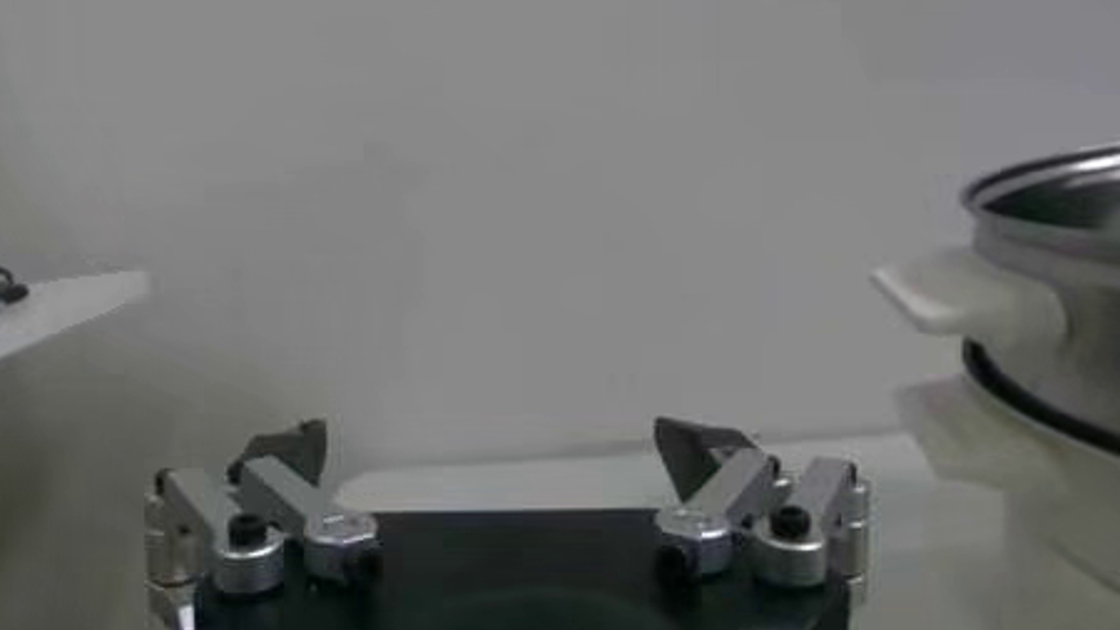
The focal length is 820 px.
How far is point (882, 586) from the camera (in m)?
0.446
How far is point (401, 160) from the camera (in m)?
0.661
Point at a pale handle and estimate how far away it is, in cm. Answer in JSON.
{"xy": [959, 295], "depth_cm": 30.4}
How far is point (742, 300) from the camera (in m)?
0.634
